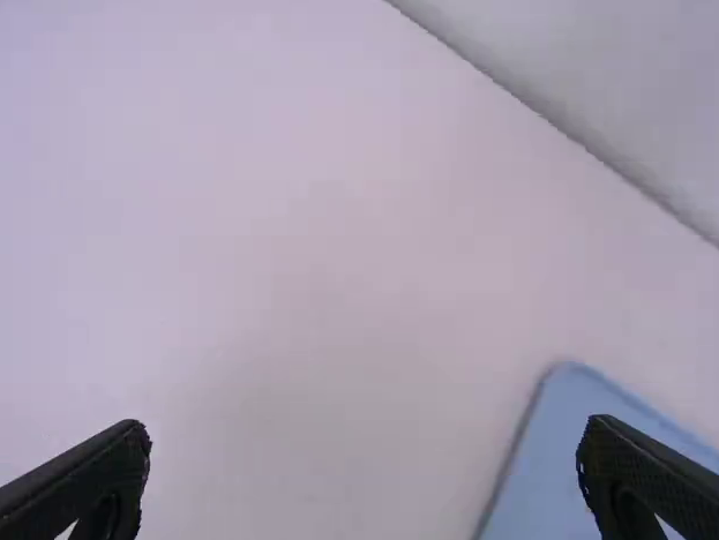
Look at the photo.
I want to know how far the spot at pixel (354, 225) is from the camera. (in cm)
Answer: 34.7 cm
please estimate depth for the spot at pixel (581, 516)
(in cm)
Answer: 34.7 cm
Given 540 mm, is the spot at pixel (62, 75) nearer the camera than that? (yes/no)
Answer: Yes
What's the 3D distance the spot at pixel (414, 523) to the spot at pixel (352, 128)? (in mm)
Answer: 299 mm
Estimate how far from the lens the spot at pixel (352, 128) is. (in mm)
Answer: 364 mm
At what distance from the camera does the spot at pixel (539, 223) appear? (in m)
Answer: 0.395 m
